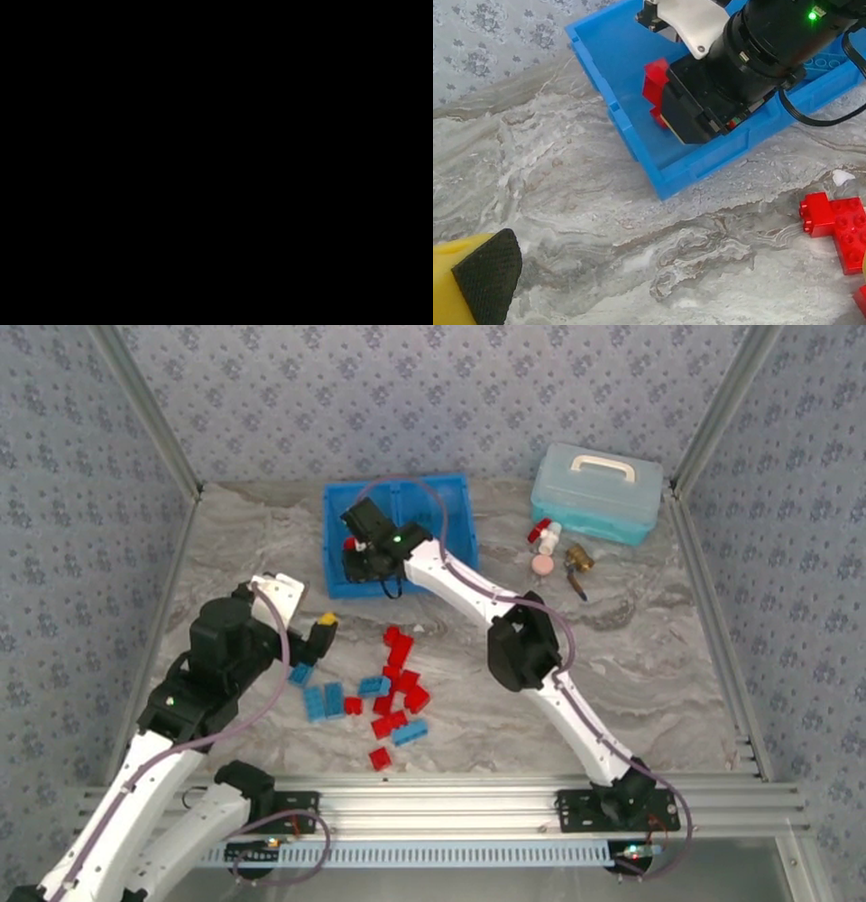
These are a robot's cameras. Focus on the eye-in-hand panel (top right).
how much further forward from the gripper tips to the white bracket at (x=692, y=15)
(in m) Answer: 0.223
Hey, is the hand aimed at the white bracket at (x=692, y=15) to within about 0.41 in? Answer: Nope
